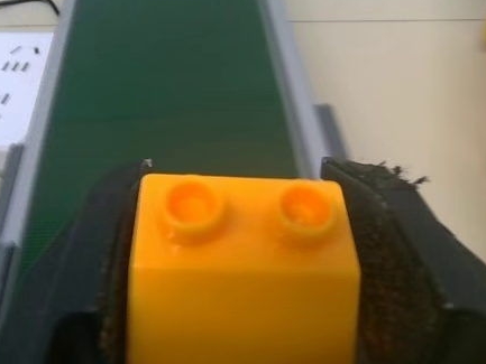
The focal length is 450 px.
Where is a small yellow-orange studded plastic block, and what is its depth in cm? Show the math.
Location: (243, 294)
Opposite edges: (128, 286), (359, 286)
Size in the image = 359 - 128 = 231 px
Real size ≈ 3.4 cm
Distance from the camera = focal length * real size / size in the image = 450 * 3.4 / 231 = 6.6 cm
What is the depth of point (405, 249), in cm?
6.4
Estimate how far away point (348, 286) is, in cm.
6.5
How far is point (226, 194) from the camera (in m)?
0.070
